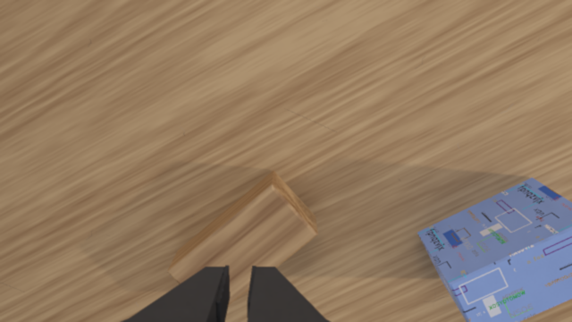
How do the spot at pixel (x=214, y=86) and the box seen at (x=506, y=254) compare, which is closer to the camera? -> It's the box seen at (x=506, y=254).
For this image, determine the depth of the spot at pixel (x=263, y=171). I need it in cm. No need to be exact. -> That's 26 cm.
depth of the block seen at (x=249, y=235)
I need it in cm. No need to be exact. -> About 24 cm.
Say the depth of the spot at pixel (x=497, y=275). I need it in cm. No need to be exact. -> Roughly 21 cm from the viewpoint.
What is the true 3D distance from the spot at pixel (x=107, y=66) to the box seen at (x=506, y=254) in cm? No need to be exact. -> I'd say 21 cm.
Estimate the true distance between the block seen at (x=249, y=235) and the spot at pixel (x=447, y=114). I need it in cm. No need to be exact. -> Roughly 12 cm.
